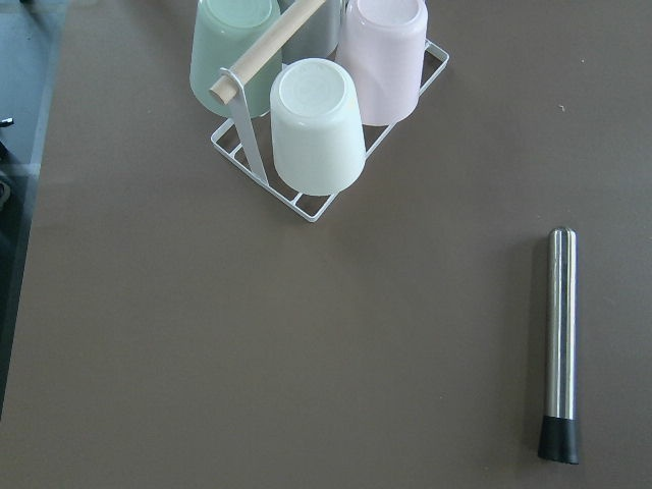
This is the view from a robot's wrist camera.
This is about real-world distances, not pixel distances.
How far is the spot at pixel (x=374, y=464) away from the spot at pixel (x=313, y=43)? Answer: 0.358 meters
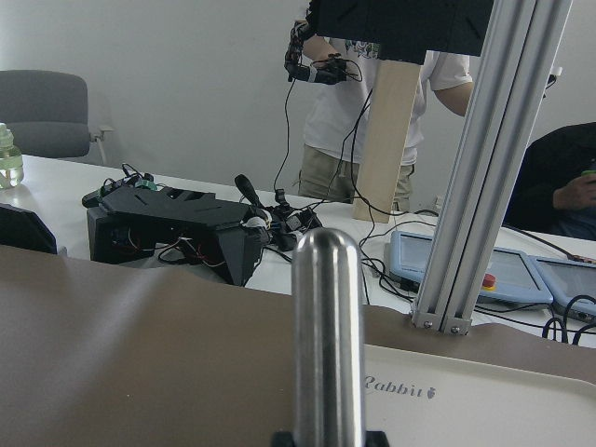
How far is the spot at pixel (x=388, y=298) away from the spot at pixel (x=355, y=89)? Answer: 0.810 meters
